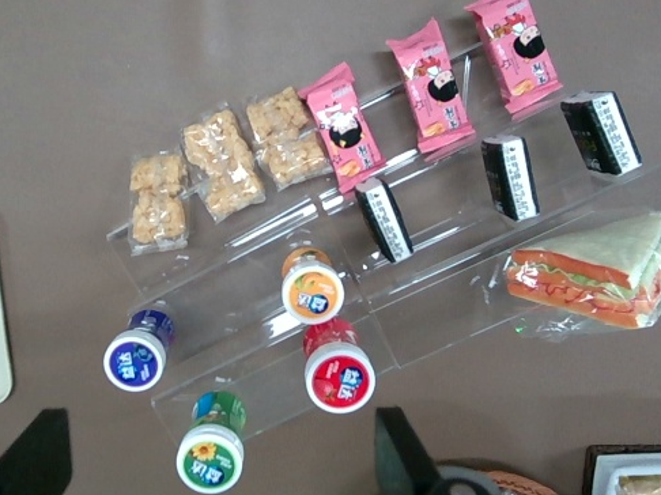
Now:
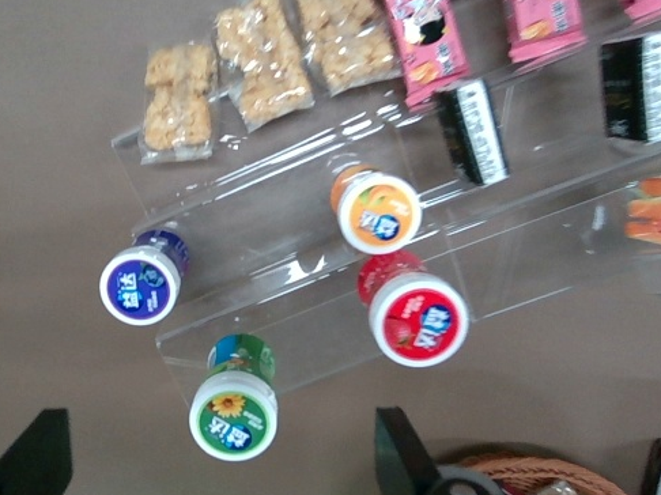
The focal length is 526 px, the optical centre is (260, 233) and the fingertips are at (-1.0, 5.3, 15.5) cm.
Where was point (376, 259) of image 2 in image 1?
[313, 327]
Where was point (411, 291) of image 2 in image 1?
[330, 358]
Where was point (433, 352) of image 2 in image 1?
[352, 402]
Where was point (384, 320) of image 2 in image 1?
[313, 380]
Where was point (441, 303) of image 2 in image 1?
[353, 365]
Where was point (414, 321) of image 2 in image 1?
[335, 380]
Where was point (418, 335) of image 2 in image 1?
[339, 389]
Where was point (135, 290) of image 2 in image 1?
[131, 365]
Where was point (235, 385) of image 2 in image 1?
[209, 435]
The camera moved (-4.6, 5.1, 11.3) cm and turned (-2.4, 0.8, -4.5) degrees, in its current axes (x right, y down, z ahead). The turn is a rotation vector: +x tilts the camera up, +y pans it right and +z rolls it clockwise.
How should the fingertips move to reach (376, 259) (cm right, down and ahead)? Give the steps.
Same point in image 1: (313, 327)
Lens distortion: small
Corrected for the turn = (313, 327) rotated by (2.4, -0.8, 4.5) degrees = (299, 308)
Shift in x = 299 - 376 = -77 px
Pixels from centre = 299 - 260 = 39 px
Depth = (focal length * move right - pixels from centre * move ahead) / shift = (526 * (-4.6) - 39 * 11.3) / (-77) = (-2419.6 - 440.7) / (-77) = -2860.3 / (-77) = 37.1 cm
Right of the camera = (x - centre x) * depth / focal length = (376 - 260) * 37.1 / 526 = 8.2 cm
Down from the camera = (y - centre y) * depth / focal length = (259 - 233) * 37.1 / 526 = 1.8 cm
From the fingertips = (right, down, depth) - fingertips = (8.2, 1.8, 37.1) - (-1.0, 5.3, 15.5) = (9.2, -3.5, 21.6) cm
Is that point where the fingertips would close? no
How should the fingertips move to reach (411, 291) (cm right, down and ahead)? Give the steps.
Same point in image 1: (330, 358)
Lens distortion: small
Corrected for the turn = (330, 358) rotated by (2.4, -0.8, 4.5) degrees = (313, 340)
Shift in x = 313 - 411 = -98 px
Pixels from centre = 313 - 260 = 53 px
Depth = (focal length * move right - pixels from centre * move ahead) / shift = (526 * (-4.6) - 53 * 11.3) / (-98) = (-2419.6 - 598.9) / (-98) = -3018.5 / (-98) = 30.8 cm
Right of the camera = (x - centre x) * depth / focal length = (411 - 260) * 30.8 / 526 = 8.8 cm
Down from the camera = (y - centre y) * depth / focal length = (291 - 233) * 30.8 / 526 = 3.4 cm
From the fingertips = (right, down, depth) - fingertips = (8.8, 3.4, 30.8) - (-1.0, 5.3, 15.5) = (9.8, -1.9, 15.3) cm
Is that point where the fingertips would close? no
